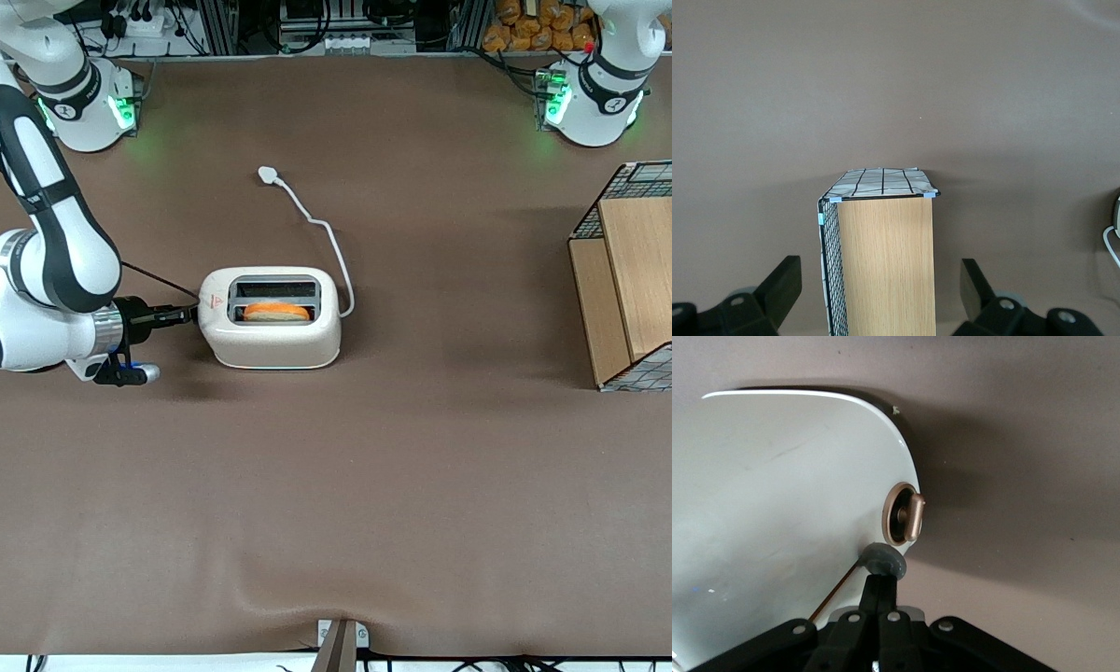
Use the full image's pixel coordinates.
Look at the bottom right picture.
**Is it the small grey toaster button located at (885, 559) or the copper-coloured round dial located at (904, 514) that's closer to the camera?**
the small grey toaster button

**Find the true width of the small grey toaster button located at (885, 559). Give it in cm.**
1.5 cm

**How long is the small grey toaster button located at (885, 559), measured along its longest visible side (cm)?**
2.5 cm

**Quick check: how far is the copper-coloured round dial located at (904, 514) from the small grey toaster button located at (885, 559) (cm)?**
4.4 cm

